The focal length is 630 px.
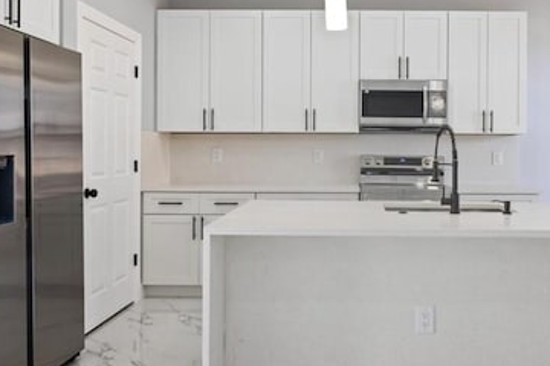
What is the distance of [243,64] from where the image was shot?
16.6 feet

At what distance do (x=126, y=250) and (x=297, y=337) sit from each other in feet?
7.04

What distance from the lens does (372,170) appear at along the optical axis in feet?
16.7

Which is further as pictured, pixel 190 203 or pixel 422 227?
pixel 190 203

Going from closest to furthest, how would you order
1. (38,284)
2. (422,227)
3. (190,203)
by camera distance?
(422,227) < (38,284) < (190,203)

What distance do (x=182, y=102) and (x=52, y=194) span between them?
2167 millimetres

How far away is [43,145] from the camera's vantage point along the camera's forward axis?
300 centimetres

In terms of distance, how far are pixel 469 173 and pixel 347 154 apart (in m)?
1.05

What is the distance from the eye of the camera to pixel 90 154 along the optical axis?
154 inches

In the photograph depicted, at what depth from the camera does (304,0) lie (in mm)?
5292

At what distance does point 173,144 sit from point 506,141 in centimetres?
283

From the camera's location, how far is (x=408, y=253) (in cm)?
264

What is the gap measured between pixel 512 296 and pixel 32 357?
2.11 m

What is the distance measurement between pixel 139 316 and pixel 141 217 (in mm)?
758

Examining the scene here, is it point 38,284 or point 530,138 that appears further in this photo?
point 530,138

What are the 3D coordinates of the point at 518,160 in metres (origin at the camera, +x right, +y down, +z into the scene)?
(2.07, -0.19, 5.19)

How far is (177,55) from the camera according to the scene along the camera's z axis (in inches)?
202

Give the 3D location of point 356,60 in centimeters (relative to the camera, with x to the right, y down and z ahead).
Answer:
(65, -97, 495)

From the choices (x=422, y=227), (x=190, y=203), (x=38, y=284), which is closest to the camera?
(x=422, y=227)

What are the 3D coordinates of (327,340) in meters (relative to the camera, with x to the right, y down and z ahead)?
(0.23, 0.67, 2.70)

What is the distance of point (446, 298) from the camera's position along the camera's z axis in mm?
2624

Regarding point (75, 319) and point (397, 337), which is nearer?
point (397, 337)

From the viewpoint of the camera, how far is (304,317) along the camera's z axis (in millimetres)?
2708
